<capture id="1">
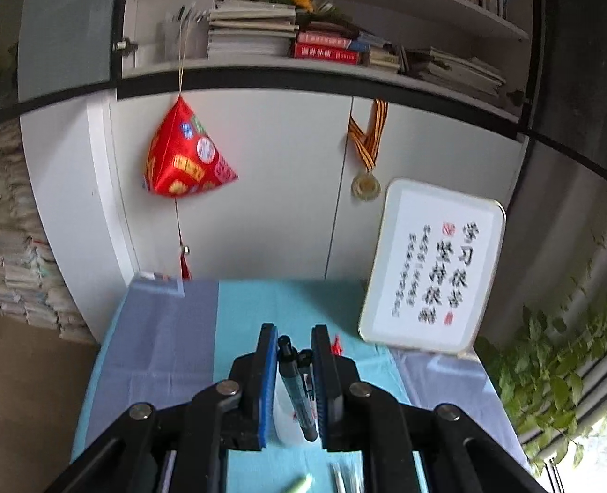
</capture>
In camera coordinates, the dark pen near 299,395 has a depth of 12.0 centimetres.
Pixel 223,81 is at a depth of 49.0 centimetres.
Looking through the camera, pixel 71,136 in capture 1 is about 41.9 centimetres away.
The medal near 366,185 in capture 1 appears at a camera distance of 62.9 centimetres.
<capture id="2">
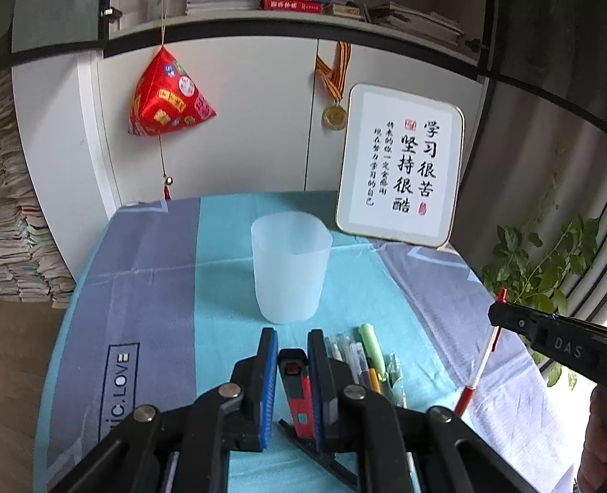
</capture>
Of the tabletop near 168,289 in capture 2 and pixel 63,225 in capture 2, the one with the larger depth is pixel 63,225 in capture 2.
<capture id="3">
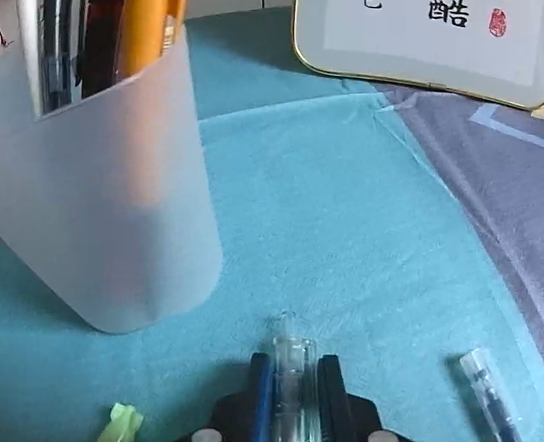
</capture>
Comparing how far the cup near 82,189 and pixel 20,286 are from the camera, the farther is pixel 20,286.
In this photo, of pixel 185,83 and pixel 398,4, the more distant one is pixel 398,4.
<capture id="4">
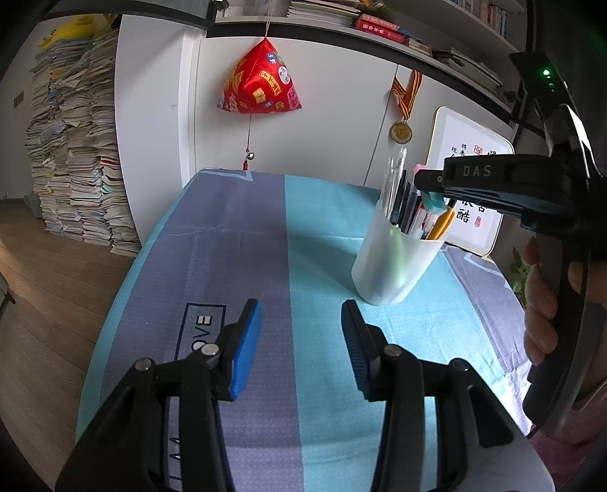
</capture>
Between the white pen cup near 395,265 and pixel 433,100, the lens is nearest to the white pen cup near 395,265.
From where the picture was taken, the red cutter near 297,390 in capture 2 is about 12.2 centimetres away.
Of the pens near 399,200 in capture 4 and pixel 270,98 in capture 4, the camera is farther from pixel 270,98 in capture 4.
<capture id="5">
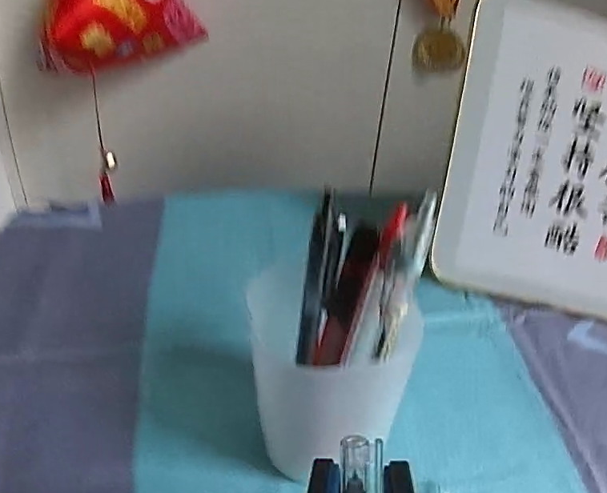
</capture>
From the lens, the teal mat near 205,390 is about 27.5 centimetres away.
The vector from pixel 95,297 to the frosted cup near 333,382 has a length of 22.9 centimetres.
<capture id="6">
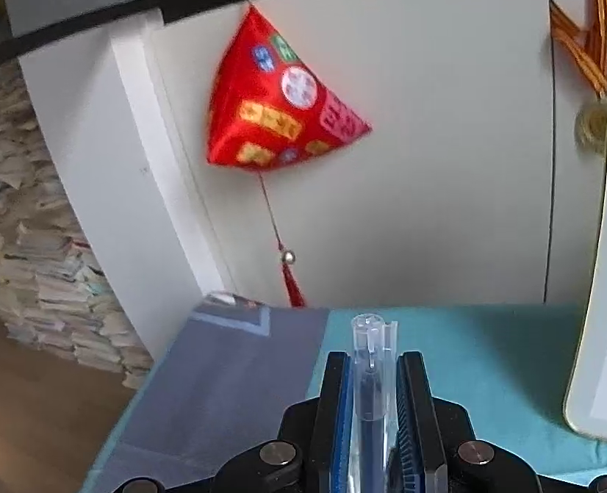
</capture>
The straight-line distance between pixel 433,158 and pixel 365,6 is 20.7 centimetres.
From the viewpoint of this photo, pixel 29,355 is 139.0 centimetres away.
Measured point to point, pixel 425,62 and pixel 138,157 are 41.3 centimetres apart.
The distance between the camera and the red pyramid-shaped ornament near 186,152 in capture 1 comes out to 44.5 centimetres.
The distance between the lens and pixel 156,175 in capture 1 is 41.0 centimetres.
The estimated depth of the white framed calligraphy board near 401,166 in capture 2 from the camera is 39.3 centimetres.
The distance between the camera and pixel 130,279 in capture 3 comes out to 10.9 centimetres.
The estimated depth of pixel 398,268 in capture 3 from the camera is 14.5 centimetres.
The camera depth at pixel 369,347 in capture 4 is 7.9 centimetres.
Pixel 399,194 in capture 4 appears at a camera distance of 21.6 centimetres.
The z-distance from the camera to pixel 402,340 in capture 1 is 39.1 centimetres.
